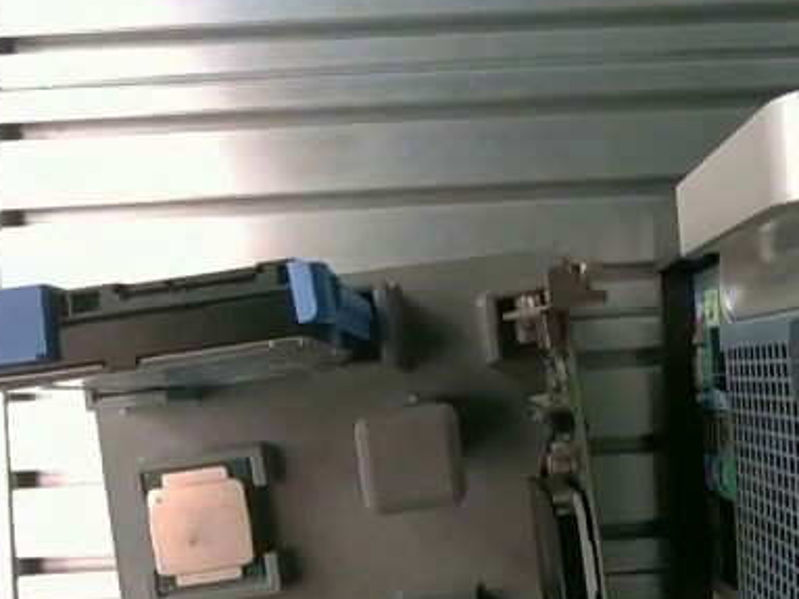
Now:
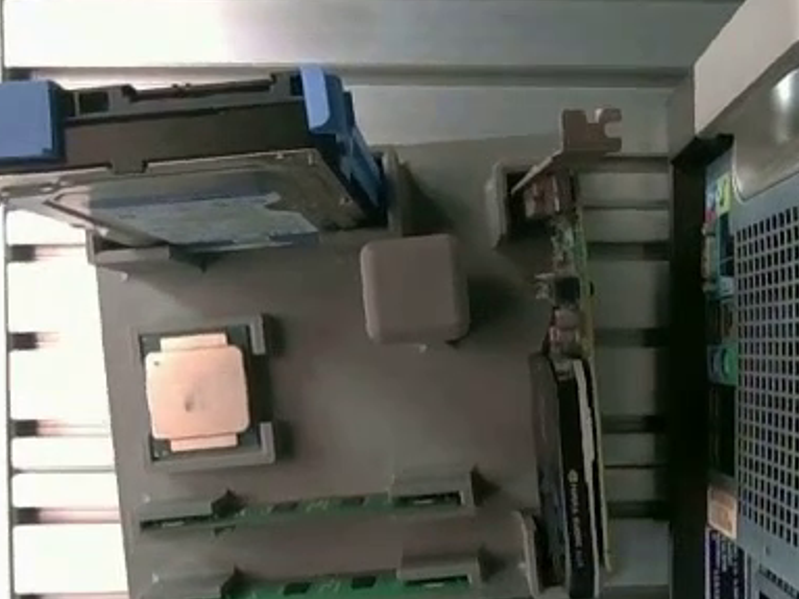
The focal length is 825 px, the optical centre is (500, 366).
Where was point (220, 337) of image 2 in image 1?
[220, 470]
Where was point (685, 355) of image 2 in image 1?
[682, 460]
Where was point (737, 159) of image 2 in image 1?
[724, 280]
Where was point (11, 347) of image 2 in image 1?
[14, 486]
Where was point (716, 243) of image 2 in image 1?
[708, 354]
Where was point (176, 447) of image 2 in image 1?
[181, 582]
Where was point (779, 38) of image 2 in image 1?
[757, 196]
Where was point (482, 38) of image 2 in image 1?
[466, 157]
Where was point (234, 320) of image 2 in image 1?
[234, 453]
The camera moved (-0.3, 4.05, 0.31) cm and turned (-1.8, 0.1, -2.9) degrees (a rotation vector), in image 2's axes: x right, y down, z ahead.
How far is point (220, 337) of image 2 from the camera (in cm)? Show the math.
In image 1: (220, 470)
Lens distortion: small
With the camera's turn undone = (220, 470) rotated by (1.8, -0.1, 2.9) degrees = (215, 430)
Disparity in y = 430 - 337 = 93 px
Pixels from centre = 430 - 366 = 64 px
Depth = (focal length × move down - pixels from centre × move ahead) / disparity = (825 × 4.05 - 64 × 0.31) / 93 = (3341.25 - 19.84) / 93 = 3321.41 / 93 = 35.7 cm
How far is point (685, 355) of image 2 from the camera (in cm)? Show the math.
In image 1: (682, 460)
Lens distortion: small
With the camera's turn undone = (682, 460) rotated by (1.8, -0.1, 2.9) degrees = (676, 443)
Disparity in y = 443 - 355 = 88 px
Pixels from centre = 443 - 366 = 77 px
Depth = (focal length × move down - pixels from centre × move ahead) / disparity = (825 × 4.05 - 77 × 0.31) / 88 = (3341.25 - 23.87) / 88 = 3317.38 / 88 = 37.7 cm
